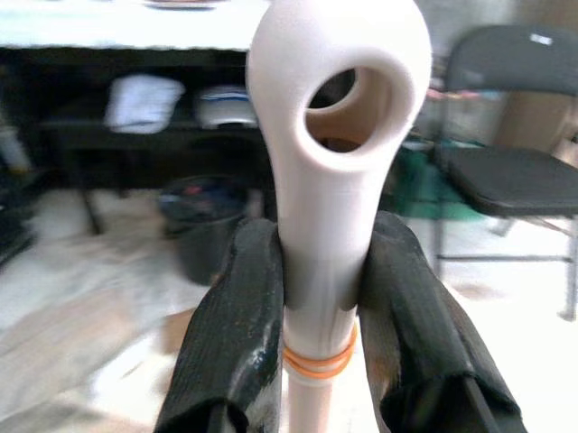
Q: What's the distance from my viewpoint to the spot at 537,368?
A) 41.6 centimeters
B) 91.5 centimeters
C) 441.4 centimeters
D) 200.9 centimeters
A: B
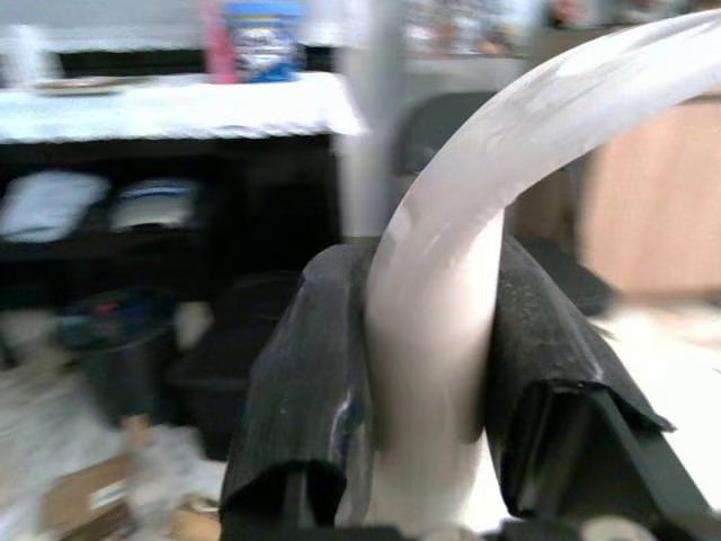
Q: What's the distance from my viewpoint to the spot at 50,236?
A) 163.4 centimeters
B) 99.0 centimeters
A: B
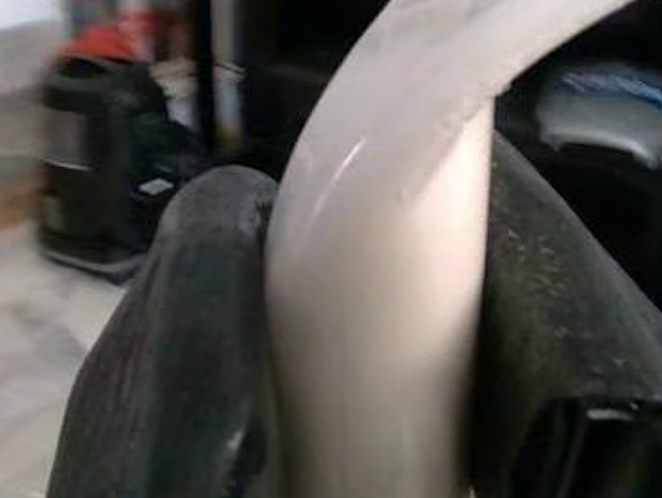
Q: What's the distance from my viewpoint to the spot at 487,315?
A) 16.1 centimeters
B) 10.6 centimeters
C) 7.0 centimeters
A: C
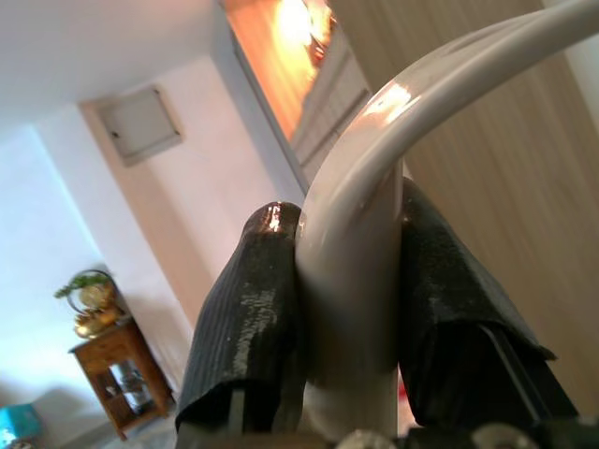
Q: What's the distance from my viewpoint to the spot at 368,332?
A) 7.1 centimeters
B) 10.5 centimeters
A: A
